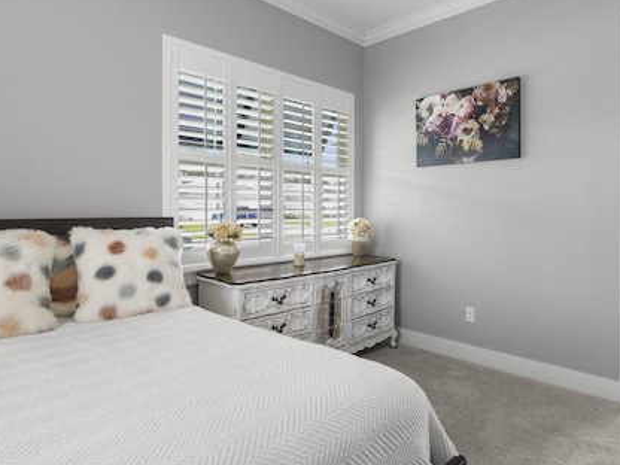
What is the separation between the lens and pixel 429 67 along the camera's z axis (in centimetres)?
330

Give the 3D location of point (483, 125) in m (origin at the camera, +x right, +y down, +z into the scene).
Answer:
(1.30, -0.79, 2.96)

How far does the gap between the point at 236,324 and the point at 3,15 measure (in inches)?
72.2

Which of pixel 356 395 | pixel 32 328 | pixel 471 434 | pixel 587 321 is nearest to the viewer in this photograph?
pixel 356 395

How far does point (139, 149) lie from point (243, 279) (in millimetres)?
973

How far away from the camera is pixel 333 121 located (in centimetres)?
358

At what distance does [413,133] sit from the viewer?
3.44m

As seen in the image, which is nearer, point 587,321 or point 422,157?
point 587,321

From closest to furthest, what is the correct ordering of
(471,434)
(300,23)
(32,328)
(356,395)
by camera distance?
(356,395) < (32,328) < (471,434) < (300,23)

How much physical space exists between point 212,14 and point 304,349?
93.6 inches

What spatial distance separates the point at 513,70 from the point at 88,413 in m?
3.07

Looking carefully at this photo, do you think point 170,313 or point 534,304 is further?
point 534,304

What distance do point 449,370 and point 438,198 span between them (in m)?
1.31

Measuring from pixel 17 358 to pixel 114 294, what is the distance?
50cm

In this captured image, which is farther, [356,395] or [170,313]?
[170,313]

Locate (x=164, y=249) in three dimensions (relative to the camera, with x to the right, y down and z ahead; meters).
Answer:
(-0.70, 0.08, 2.15)

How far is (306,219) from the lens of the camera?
11.2 feet

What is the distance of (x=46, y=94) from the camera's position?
2.23 meters

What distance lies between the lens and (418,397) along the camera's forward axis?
47.7 inches

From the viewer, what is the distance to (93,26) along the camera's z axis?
2349mm

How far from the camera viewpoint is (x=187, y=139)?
2.70m

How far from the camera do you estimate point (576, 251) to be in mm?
2565

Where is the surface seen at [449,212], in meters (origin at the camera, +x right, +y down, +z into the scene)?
(1.12, -0.16, 3.23)
